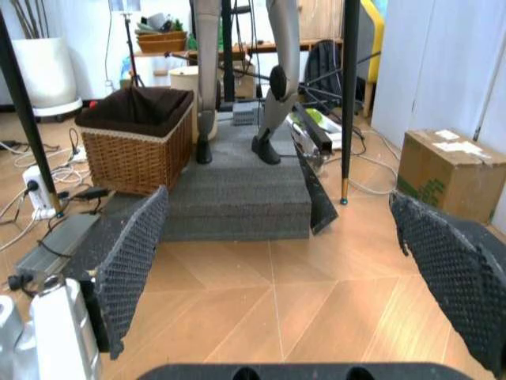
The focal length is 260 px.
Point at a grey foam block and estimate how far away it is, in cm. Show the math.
Position in the image: (237, 185)
Endpoints: (178, 181), (304, 180)
Apparent span = √((304 - 178)² + (181 - 180)²) = 126 px
Physical span ≈ 52.1 cm
Distance from the camera = focal length · physical span / apparent span = 260 · 52.1 / 126 = 107.5 cm
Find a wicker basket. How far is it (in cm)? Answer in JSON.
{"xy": [142, 139], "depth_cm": 90.1}
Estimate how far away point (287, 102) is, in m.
1.008
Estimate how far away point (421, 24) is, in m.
1.298
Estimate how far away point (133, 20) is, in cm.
230.7
